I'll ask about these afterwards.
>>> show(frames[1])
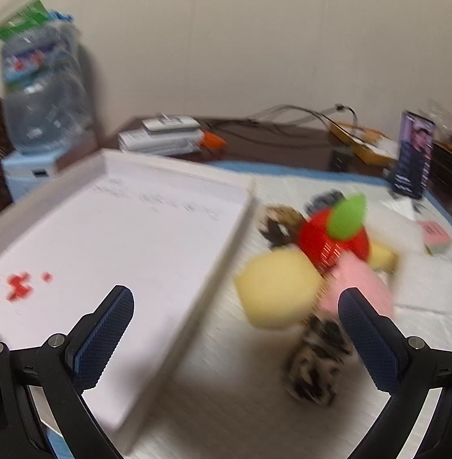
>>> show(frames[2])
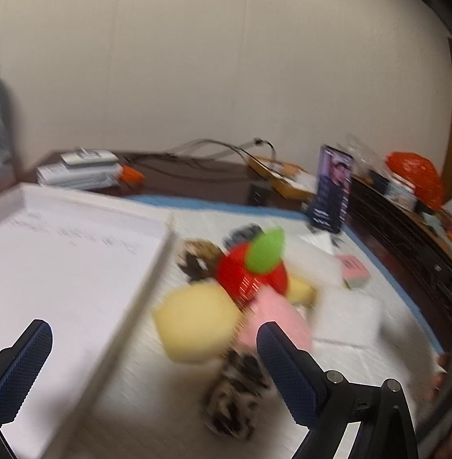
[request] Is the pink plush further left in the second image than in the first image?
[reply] Yes
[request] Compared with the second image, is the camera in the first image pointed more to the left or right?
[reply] Left
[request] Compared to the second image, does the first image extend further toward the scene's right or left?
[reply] Left
